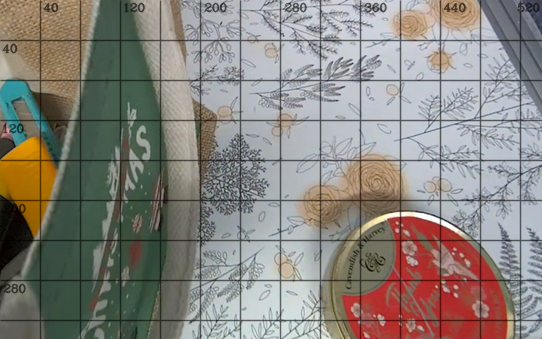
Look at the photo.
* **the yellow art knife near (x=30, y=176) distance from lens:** 11.2 inches.
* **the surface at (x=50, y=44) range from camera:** 9.0 inches.
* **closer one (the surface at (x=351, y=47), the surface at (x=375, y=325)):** The surface at (x=375, y=325).
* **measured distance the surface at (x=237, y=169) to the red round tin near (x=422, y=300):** 5.5 inches.
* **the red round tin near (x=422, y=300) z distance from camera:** 12.3 inches.
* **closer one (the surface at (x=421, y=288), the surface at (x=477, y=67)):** The surface at (x=421, y=288).
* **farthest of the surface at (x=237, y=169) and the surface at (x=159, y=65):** The surface at (x=237, y=169).
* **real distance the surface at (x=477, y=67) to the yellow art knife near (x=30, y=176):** 14.3 inches.
